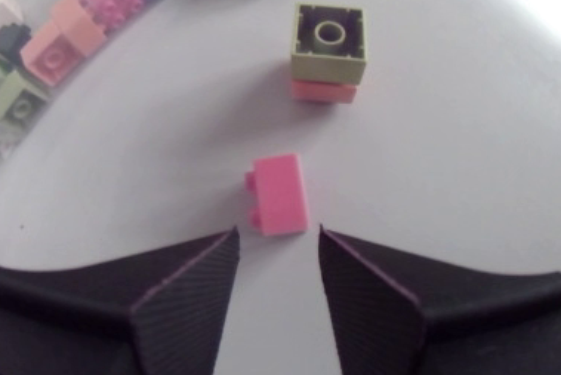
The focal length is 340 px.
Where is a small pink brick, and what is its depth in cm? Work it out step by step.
Position in the image: (310, 91)
Edges: (293, 89), (354, 95)
Size in the image = √((354 - 293)² + (95 - 89)²) = 61 px
True size ≈ 3.0 cm
Distance from the camera = focal length · true size / size in the image = 340 · 3.0 / 61 = 16.7 cm
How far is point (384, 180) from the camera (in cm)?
16.4
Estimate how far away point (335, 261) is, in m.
0.086
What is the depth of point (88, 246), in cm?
16.3
